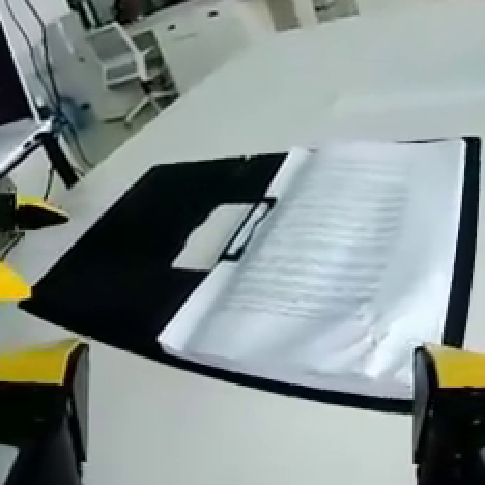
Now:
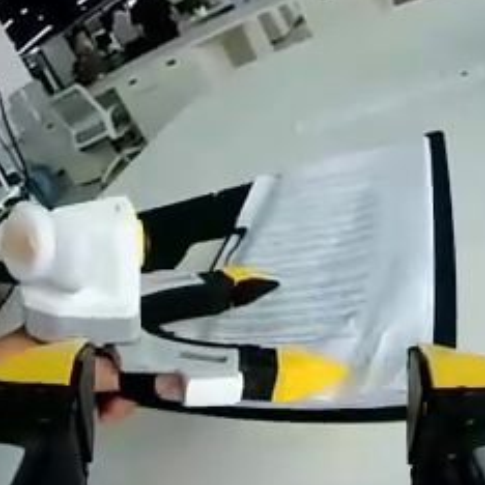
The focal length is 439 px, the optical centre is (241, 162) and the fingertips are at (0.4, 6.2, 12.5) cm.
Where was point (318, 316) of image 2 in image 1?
[333, 295]
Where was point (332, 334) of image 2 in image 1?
[344, 315]
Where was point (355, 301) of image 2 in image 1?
[370, 288]
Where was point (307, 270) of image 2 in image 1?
[329, 249]
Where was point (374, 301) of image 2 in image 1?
[389, 290]
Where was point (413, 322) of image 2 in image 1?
[425, 316]
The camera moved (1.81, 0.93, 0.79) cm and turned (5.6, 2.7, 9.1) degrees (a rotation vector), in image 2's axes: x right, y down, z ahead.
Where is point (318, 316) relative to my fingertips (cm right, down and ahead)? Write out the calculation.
Same point in image 1: (333, 295)
Lens distortion: too large to triangulate
Estimated depth ≈ 29.3 cm
Right of the camera ≈ 5.4 cm
Down from the camera ≈ 10.8 cm
Offset = (right, down, depth) - fingertips = (5.4, 10.8, 29.3) - (0.4, 6.2, 12.5) = (5.0, 4.6, 16.8) cm
If I closed now, would that point be between the fingertips? no
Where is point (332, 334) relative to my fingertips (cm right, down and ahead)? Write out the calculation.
Same point in image 1: (344, 315)
Lens distortion: too large to triangulate
Estimated depth ≈ 26.9 cm
Right of the camera ≈ 6.0 cm
Down from the camera ≈ 11.3 cm
Offset = (right, down, depth) - fingertips = (6.0, 11.3, 26.9) - (0.4, 6.2, 12.5) = (5.6, 5.1, 14.4) cm
If I closed now, would that point be between the fingertips? no
